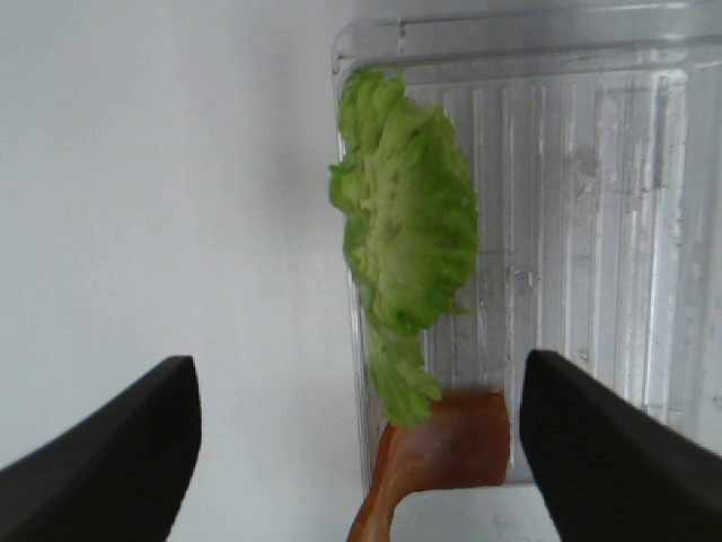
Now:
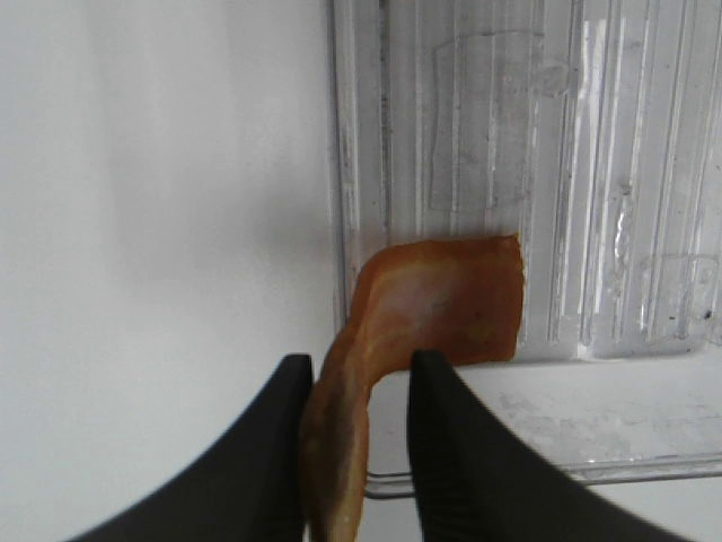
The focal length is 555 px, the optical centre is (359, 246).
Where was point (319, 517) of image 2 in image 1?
moved
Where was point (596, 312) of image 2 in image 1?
hidden
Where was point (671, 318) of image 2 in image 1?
hidden
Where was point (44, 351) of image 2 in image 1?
hidden
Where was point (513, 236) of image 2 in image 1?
[499, 393]
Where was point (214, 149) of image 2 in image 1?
[280, 334]
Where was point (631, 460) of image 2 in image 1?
out of view
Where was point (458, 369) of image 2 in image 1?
[462, 488]
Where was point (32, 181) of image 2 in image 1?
[158, 357]
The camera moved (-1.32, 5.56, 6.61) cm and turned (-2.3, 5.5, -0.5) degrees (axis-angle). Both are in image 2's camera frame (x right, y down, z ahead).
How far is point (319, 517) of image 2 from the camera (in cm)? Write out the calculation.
Same point in image 1: it moved, so can't triangulate
Depth ~ 10.3 cm
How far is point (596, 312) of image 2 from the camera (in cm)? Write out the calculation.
Same point in image 1: hidden, so can't triangulate
Depth ~ 18.7 cm
